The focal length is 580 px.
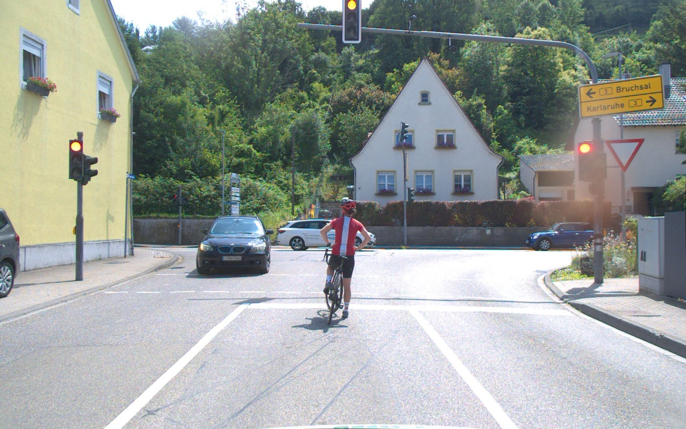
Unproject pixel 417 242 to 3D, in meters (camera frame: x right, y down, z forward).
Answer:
(3.96, 1.76, 33.44)

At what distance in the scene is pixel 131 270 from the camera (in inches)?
616

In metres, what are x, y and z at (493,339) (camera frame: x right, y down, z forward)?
(1.80, 1.51, 7.15)

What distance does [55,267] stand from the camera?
51.7 ft

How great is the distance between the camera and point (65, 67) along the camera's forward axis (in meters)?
16.5

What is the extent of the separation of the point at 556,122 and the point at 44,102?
66.5 m

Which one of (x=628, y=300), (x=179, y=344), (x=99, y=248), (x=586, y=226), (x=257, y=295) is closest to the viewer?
(x=179, y=344)

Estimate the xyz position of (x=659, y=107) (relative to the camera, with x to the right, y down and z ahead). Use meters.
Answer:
(6.86, -2.18, 12.75)

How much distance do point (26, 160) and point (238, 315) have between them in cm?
915

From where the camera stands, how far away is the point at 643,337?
7.53m

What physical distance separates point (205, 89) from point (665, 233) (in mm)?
62403

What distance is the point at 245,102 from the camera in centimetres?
6947

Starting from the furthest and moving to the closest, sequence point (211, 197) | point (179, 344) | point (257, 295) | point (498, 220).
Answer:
point (211, 197) > point (498, 220) > point (257, 295) > point (179, 344)

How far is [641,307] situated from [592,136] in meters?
37.7

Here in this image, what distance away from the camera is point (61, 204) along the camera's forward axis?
53.3 feet

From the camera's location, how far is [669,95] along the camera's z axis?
41.4 feet

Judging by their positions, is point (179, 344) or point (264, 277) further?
point (264, 277)

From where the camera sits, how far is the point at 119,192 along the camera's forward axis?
65.5ft

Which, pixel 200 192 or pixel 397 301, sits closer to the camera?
pixel 397 301

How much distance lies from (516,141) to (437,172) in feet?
103

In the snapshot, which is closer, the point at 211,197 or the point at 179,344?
the point at 179,344

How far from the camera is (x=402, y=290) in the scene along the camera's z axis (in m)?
11.7

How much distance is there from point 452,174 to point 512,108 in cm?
4065
